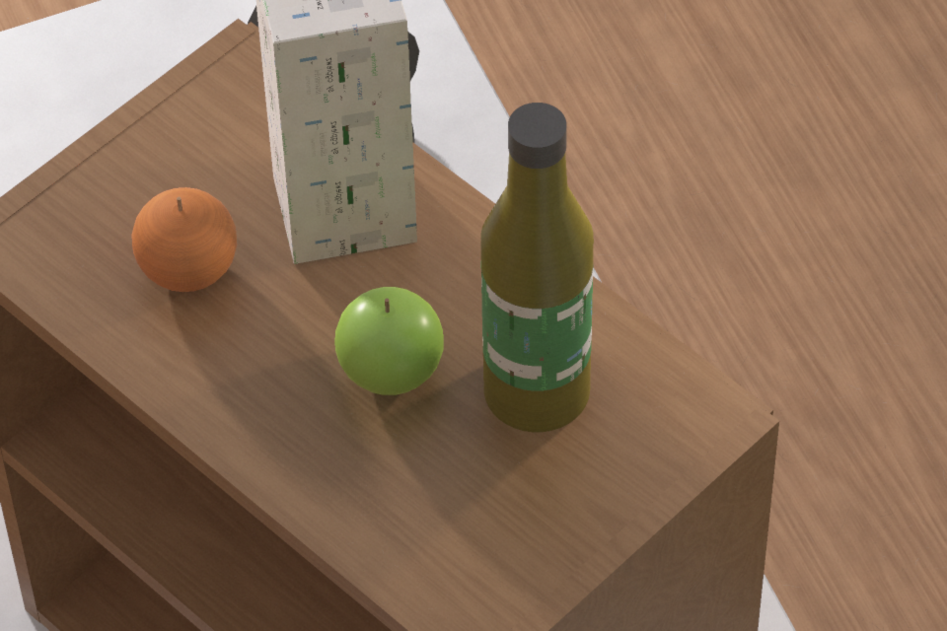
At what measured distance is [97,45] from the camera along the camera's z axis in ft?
8.475

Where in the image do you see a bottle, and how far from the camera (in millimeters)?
(537, 282), 1755 millimeters

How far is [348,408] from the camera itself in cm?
187.7

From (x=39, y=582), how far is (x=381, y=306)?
493 mm

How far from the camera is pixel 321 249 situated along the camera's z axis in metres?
1.933

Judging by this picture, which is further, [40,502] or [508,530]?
[40,502]

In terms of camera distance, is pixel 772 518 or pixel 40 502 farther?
pixel 772 518

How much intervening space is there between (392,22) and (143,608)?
615mm

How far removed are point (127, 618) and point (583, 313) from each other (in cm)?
58.0

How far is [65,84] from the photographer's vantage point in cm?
256.0

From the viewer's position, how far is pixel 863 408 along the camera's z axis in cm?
326.4

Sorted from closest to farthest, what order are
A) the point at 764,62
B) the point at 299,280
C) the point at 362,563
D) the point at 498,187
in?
the point at 362,563 < the point at 299,280 < the point at 498,187 < the point at 764,62

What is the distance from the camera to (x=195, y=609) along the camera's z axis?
2.029 metres

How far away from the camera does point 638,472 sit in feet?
6.065

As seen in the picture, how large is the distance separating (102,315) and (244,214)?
0.108 metres

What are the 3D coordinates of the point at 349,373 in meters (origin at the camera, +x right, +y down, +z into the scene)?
(-0.069, 0.032, 1.859)

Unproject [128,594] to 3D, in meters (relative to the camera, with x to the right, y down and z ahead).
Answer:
(-0.234, 0.189, 2.267)

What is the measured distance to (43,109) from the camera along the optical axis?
2545 millimetres
